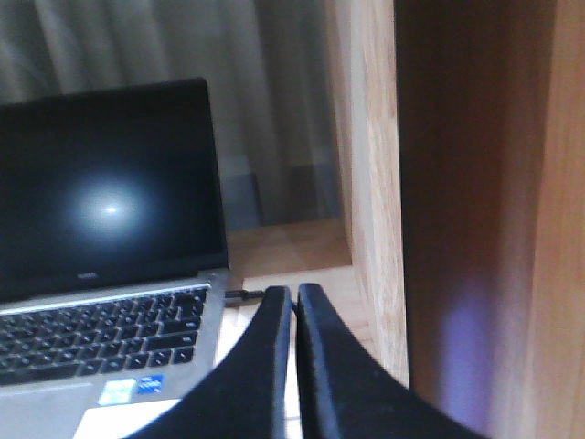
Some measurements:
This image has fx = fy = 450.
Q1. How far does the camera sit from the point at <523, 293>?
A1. Around 37.0 cm.

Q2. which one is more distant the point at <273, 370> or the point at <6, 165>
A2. the point at <6, 165>

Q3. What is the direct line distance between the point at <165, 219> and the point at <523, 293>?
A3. I'd say 35.9 cm.

